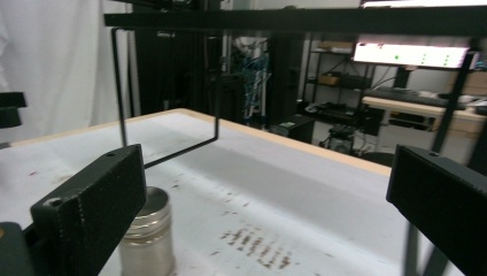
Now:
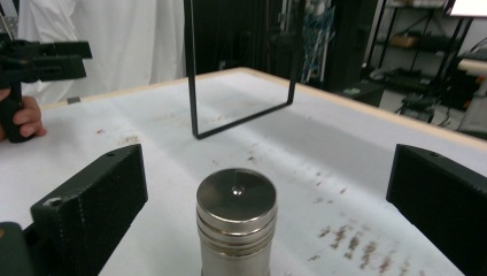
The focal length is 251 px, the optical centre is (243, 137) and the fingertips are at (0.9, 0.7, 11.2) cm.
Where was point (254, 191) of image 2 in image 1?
[155, 198]
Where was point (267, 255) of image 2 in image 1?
[167, 245]
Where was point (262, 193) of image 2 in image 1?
[160, 199]
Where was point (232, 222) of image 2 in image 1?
[140, 218]
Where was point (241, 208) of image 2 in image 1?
[144, 209]
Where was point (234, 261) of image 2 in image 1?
[142, 248]
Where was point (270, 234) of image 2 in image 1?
[166, 225]
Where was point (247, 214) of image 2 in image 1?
[149, 211]
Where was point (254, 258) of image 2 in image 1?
[156, 245]
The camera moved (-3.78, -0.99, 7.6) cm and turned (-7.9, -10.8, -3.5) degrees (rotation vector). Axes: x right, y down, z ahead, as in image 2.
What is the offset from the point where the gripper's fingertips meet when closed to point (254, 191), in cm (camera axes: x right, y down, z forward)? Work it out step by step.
Same point in image 1: (155, 198)
Lens distortion: small
Corrected for the turn = (155, 198) rotated by (7.9, 10.8, 3.5) degrees = (204, 157)
Parallax in x = 204 - 254 = -50 px
Pixels from centre = 204 - 243 = -39 px
Depth = (focal length × move right - pixels from centre × move ahead) / parallax = (251 × (-3.78) - (-39) × 7.6) / (-50) = (-948.78 - (-296.4)) / (-50) = -652.38 / (-50) = 13.0 cm
Right of the camera = (x - centre x) × depth / focal length = (254 - 243) × 13.0 / 251 = 0.6 cm
Down from the camera = (y - centre y) × depth / focal length = (191 - 137) × 13.0 / 251 = 2.8 cm
From the fingertips = (right, down, depth) - fingertips = (0.6, 2.8, 13.0) - (0.9, 0.7, 11.2) = (-0.3, 2.1, 1.8) cm
Between the fingers? no
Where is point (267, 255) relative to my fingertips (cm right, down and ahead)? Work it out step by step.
Same point in image 1: (167, 245)
Lens distortion: small
Corrected for the turn = (167, 245) rotated by (7.9, 10.8, 3.5) degrees = (214, 200)
Parallax in y = 200 - 255 = -55 px
Pixels from centre = 200 - 137 = 63 px
Depth = (focal length × move down - pixels from centre × move ahead) / parallax = (251 × (-0.99) - 63 × 7.6) / (-55) = (-248.49 - 478.8) / (-55) = -727.29 / (-55) = 13.2 cm
Right of the camera = (x - centre x) × depth / focal length = (267 - 243) × 13.2 / 251 = 1.3 cm
Down from the camera = (y - centre y) × depth / focal length = (255 - 137) × 13.2 / 251 = 6.2 cm
From the fingertips = (right, down, depth) - fingertips = (1.3, 6.2, 13.2) - (0.9, 0.7, 11.2) = (0.4, 5.5, 2.0) cm
Between the fingers? no
